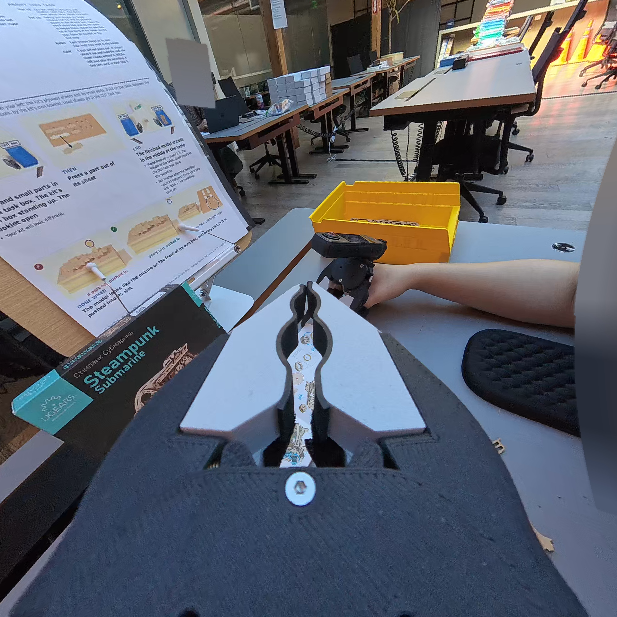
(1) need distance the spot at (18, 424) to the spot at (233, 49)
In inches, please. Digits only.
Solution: 244.8
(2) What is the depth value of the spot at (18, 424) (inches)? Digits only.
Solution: 52.2
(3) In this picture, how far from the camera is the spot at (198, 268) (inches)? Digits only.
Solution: 15.9
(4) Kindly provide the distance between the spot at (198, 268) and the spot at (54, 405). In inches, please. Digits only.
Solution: 9.1
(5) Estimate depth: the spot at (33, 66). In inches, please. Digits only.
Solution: 11.0
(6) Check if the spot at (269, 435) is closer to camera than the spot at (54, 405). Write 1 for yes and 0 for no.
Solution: 1
